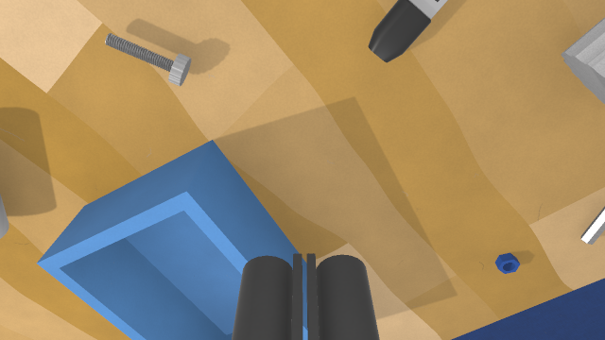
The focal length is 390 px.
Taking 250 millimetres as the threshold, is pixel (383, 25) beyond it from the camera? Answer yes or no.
No.

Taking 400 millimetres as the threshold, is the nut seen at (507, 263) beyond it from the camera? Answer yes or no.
No.

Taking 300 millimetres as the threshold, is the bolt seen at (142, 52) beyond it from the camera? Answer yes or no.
No.

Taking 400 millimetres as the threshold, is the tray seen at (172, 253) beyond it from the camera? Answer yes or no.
No.

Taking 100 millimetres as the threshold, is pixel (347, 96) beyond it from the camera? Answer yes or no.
Yes.

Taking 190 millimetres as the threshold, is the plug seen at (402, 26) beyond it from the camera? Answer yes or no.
No.

